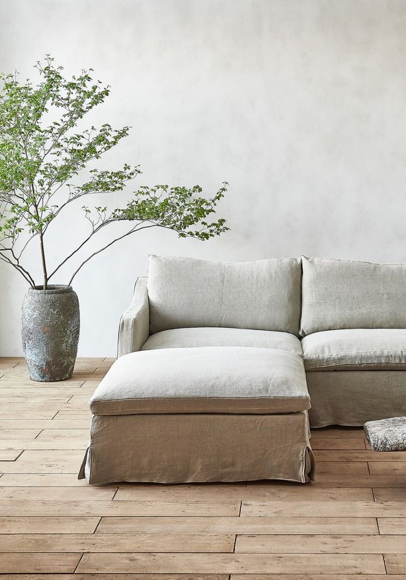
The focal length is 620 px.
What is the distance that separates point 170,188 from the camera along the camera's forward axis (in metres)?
4.43

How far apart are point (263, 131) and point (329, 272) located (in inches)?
50.7

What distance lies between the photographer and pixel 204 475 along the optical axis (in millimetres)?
2486

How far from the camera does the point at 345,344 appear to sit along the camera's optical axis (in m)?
3.14

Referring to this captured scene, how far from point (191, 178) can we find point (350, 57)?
136cm

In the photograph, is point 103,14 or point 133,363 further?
point 103,14

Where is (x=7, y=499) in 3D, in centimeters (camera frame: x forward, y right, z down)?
(238, -75, 80)

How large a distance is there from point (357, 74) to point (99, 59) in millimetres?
1803

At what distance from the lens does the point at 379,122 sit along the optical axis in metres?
4.29

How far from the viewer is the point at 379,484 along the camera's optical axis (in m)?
2.46

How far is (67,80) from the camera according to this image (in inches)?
174

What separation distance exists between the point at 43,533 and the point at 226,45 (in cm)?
343

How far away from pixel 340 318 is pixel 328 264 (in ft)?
1.14

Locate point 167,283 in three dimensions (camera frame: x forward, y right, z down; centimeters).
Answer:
(368, -21, -4)

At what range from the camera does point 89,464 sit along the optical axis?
248 centimetres

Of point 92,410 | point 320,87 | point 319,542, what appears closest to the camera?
point 319,542

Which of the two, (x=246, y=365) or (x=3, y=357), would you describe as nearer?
(x=246, y=365)

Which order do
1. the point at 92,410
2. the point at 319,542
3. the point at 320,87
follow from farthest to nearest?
the point at 320,87, the point at 92,410, the point at 319,542

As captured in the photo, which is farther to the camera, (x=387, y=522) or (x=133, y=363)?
(x=133, y=363)

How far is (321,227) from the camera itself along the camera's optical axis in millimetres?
4410

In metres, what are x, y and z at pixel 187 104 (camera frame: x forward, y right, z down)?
(4.40, -0.11, -1.31)

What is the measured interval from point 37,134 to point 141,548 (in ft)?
9.46

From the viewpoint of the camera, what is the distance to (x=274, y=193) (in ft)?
14.5
